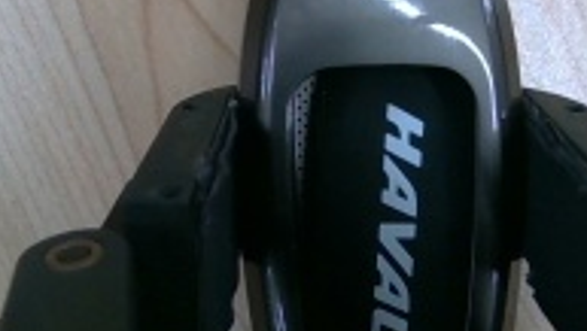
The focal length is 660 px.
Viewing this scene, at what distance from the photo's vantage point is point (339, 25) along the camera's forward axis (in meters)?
0.079

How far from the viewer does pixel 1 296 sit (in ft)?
0.384

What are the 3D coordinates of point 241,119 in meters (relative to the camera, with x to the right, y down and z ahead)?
(-0.007, -0.006, 0.088)

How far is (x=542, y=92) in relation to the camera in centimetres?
10.4

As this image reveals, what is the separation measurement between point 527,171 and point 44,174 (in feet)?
0.254

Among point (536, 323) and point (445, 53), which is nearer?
point (445, 53)

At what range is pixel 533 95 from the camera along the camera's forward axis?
0.093m

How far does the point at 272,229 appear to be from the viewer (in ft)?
0.284

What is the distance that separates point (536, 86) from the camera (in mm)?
106

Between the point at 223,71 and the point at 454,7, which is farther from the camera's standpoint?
the point at 223,71

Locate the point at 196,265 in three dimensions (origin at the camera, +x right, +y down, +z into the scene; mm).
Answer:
(-10, 11, 73)

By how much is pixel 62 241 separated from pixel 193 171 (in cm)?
1.5

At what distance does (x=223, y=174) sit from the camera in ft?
0.264

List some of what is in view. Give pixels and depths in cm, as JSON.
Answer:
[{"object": "glossy dark car key fob", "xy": [378, 195], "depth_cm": 8.5}]

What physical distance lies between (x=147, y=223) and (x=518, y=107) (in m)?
0.048

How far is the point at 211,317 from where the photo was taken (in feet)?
0.260
